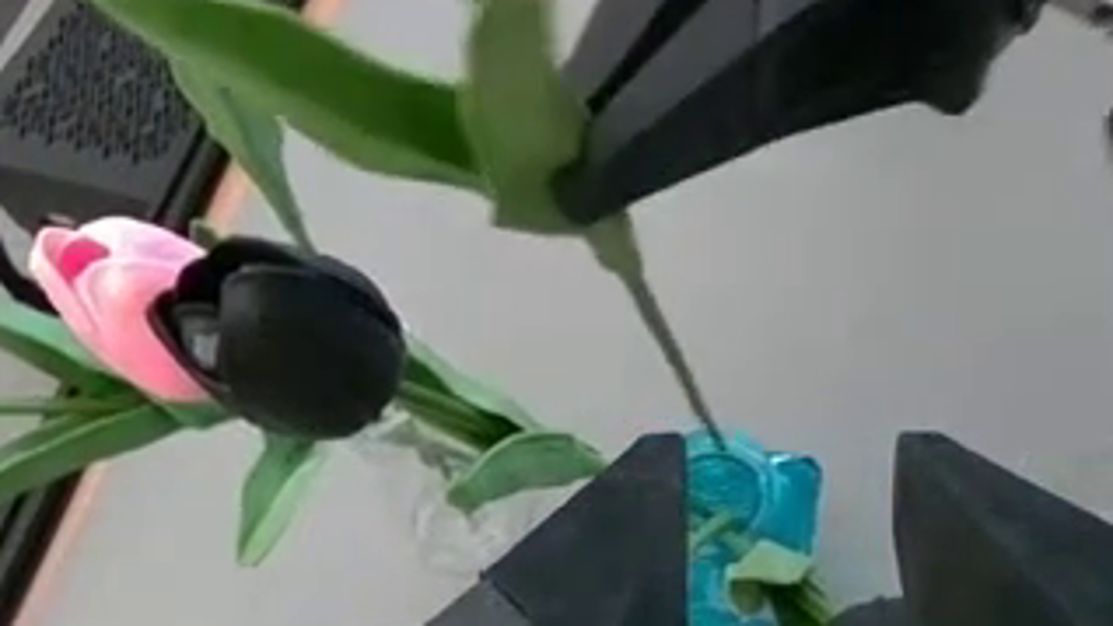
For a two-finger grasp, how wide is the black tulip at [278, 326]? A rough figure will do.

Best guess: 39 millimetres.

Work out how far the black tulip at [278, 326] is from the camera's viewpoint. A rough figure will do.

It's about 189 millimetres away.

